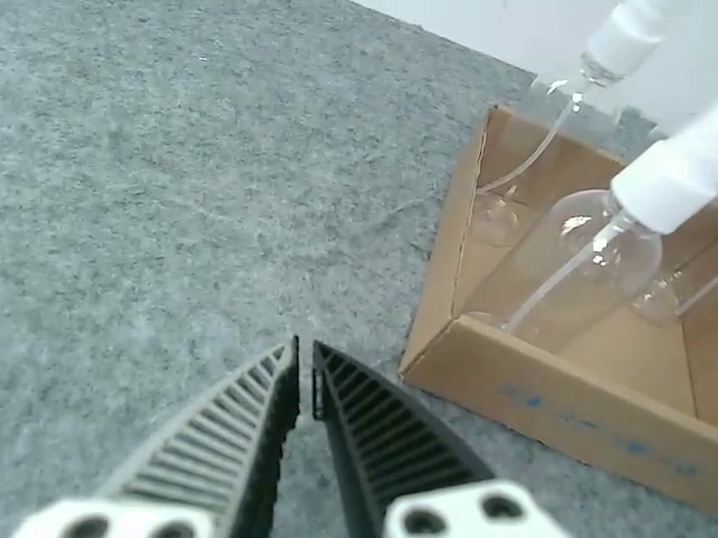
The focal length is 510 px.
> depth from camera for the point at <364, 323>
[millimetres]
235 millimetres
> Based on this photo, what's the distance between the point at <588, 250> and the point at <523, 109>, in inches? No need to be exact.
5 inches
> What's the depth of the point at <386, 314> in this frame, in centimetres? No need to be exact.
24 centimetres
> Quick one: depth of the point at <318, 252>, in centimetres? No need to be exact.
25 centimetres
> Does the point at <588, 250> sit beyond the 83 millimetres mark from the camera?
yes
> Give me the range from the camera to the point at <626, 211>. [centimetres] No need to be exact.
15 centimetres
